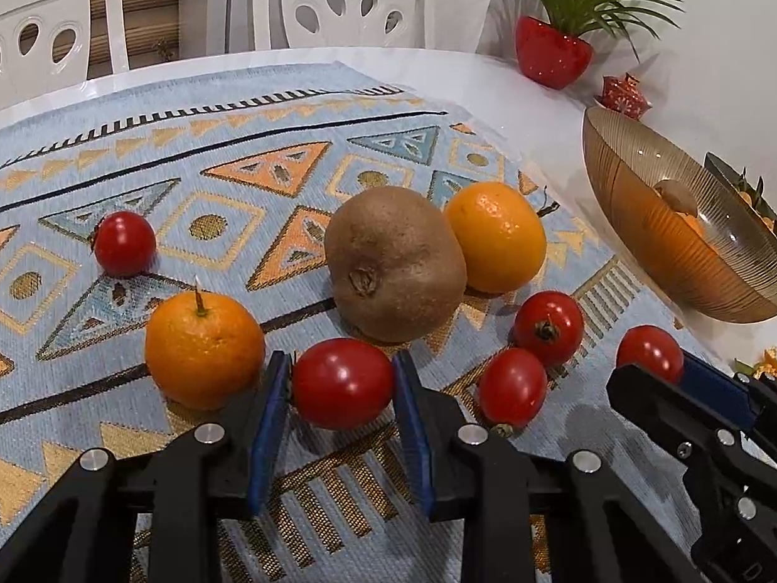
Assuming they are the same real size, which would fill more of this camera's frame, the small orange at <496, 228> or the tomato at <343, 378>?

the tomato

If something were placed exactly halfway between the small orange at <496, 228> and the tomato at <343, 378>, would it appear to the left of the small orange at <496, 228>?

yes

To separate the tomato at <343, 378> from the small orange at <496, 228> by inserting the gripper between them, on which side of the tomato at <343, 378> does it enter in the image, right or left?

right

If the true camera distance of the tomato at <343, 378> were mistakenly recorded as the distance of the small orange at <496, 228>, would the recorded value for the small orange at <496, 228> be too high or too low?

too low

